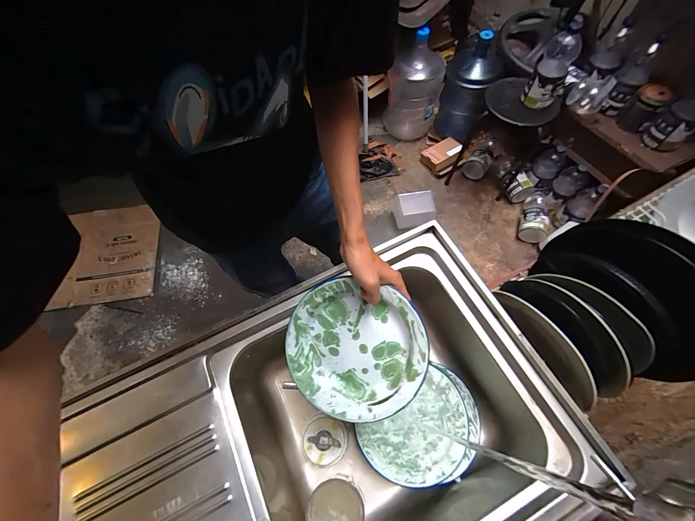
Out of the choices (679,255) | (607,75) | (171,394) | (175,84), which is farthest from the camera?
(607,75)

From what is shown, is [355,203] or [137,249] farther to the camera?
[137,249]

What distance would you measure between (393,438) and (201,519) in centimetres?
33.2

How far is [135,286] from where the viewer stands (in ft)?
4.524

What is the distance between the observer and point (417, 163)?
1632mm

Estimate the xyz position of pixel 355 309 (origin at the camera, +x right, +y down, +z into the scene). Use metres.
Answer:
(0.014, 0.078, 0.470)

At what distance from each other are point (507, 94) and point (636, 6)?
1.377 ft

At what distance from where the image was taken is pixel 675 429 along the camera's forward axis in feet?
1.873

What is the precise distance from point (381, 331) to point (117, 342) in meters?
1.363

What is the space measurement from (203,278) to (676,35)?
6.349ft

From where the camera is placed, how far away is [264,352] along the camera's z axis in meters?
0.634

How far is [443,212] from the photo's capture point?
1.503 m

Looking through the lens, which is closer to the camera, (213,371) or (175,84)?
(175,84)

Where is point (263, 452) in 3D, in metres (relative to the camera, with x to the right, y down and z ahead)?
(-0.161, 0.371, 0.566)

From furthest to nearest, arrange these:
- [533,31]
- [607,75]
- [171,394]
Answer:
[533,31] > [607,75] > [171,394]

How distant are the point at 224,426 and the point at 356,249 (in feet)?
1.150

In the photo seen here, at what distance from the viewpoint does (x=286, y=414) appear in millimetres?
603

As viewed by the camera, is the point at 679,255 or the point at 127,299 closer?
the point at 679,255

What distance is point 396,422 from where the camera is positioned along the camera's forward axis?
574 millimetres

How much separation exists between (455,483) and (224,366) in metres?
0.466

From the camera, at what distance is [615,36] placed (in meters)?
1.051

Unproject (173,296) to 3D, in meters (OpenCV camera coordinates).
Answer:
(-0.809, 0.166, 1.366)

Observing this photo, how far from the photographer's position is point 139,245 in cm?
147.2
